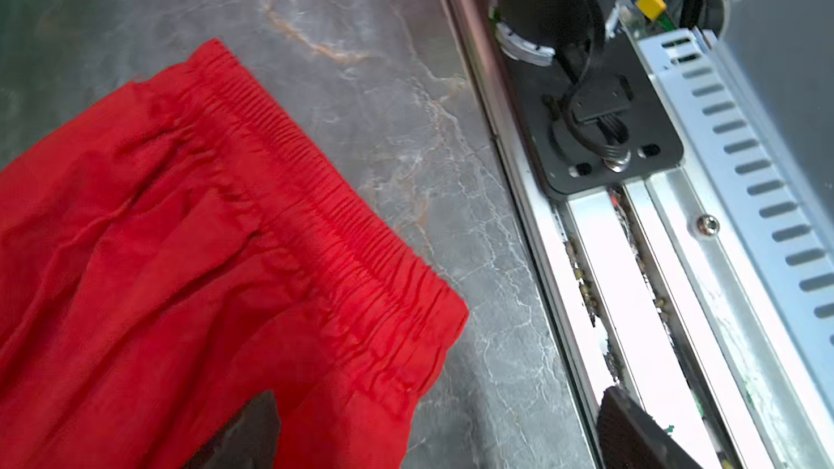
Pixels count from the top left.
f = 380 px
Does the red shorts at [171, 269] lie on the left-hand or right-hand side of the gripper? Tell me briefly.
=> Left, judging by the image.
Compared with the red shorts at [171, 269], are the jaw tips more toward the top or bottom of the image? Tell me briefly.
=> The jaw tips are closer to the bottom edge than the red shorts at [171, 269].
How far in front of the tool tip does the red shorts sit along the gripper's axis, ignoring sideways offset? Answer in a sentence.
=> The red shorts are 0.068 m ahead.
